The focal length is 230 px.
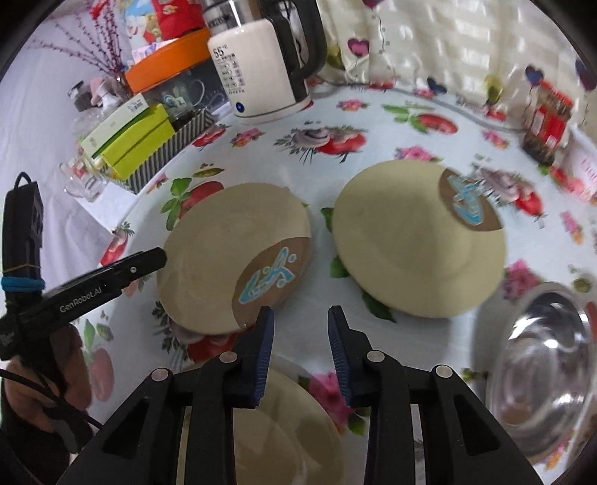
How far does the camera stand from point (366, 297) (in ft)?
0.507

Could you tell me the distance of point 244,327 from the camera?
143mm

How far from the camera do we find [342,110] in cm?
30.5

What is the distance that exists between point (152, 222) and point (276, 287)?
21.7cm

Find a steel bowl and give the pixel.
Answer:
[541, 373]

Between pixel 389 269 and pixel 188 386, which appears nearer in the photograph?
pixel 188 386

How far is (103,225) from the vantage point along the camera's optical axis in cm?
31.8

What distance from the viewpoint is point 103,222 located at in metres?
0.324

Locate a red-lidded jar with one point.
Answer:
[549, 119]

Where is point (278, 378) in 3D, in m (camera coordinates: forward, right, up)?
(0.128, -0.012, -0.077)

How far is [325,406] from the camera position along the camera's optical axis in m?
0.122

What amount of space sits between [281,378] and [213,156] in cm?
30.6

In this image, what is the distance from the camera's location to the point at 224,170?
0.276 m

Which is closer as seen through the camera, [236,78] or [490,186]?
[490,186]

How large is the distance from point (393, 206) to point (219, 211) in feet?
0.526

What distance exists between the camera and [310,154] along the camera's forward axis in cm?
25.1

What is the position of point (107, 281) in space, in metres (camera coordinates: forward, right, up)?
(0.106, -0.119, -0.017)

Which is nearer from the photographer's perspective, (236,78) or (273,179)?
(273,179)

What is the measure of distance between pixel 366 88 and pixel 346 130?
190 mm
